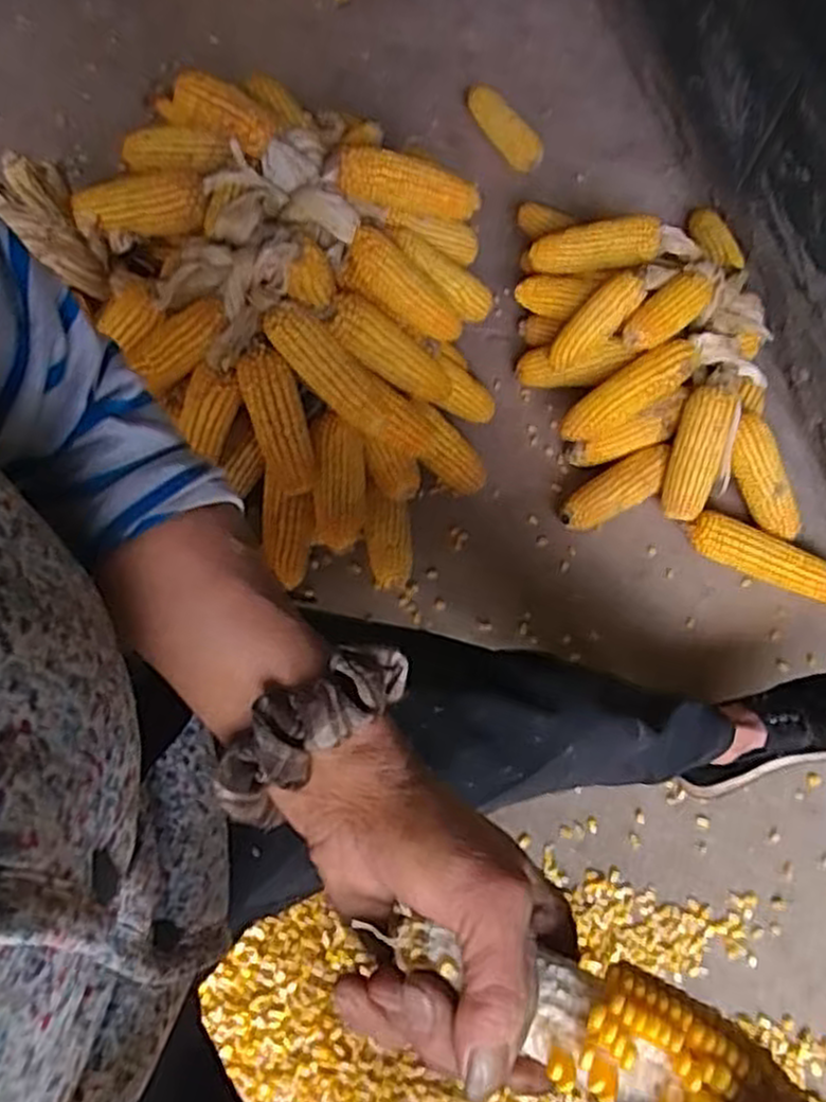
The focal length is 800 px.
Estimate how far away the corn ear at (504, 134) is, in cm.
133.8
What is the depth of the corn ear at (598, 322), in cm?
103.4
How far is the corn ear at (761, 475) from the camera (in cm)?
101.7
